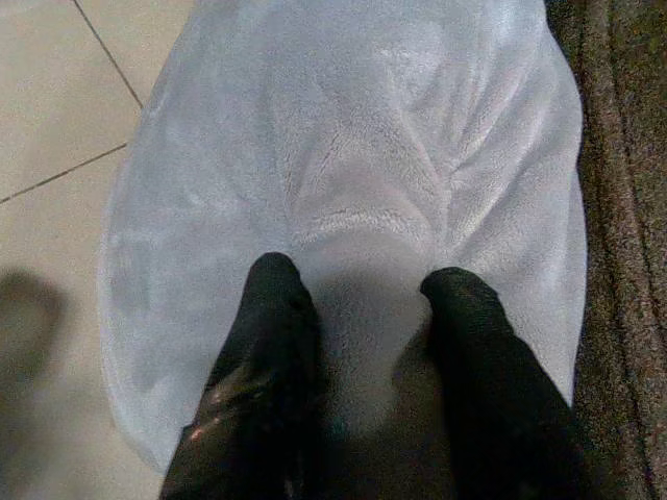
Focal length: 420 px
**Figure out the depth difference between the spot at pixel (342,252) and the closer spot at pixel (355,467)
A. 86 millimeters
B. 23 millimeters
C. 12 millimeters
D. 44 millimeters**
B.

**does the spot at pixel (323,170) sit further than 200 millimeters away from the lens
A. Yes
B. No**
B.

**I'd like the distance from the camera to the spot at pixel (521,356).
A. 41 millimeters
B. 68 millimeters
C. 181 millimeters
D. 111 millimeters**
B.

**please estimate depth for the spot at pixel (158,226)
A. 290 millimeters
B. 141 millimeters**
B.

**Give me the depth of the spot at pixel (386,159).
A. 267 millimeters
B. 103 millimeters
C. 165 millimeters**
B.

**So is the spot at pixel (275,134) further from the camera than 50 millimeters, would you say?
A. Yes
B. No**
A.

